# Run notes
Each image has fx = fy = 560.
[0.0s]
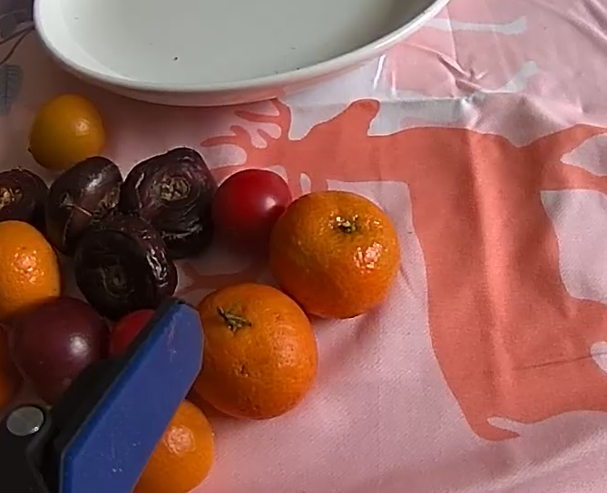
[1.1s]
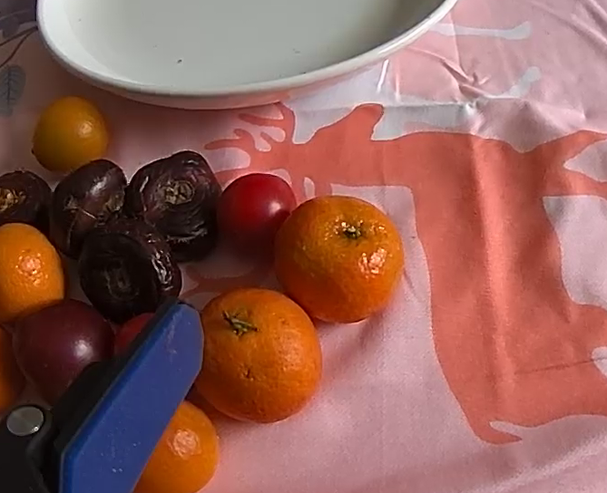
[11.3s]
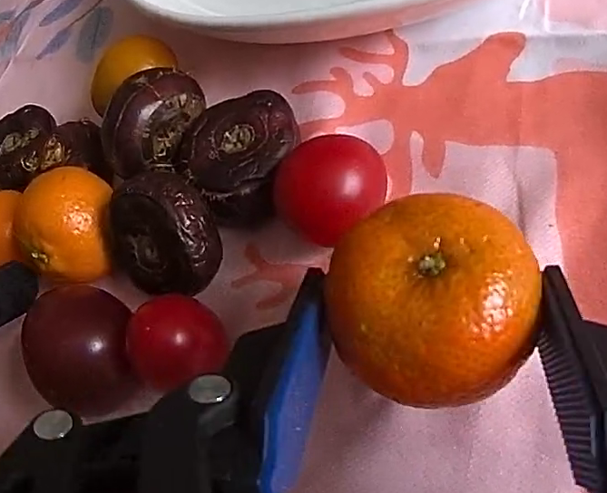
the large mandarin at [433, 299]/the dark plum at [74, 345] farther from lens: dark plum
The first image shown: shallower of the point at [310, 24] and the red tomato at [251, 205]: red tomato at [251, 205]
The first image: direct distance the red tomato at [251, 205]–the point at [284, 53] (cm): 10.2
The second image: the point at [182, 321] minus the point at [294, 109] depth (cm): -14.6
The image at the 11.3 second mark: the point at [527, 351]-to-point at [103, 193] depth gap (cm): 7.8
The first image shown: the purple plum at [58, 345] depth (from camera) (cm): 17.9
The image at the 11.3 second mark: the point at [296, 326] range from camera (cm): 10.0
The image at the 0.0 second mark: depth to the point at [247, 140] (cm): 25.2
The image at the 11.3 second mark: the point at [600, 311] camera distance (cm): 12.7
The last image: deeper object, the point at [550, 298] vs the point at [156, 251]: point at [156, 251]
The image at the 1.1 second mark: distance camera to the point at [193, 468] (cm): 16.9
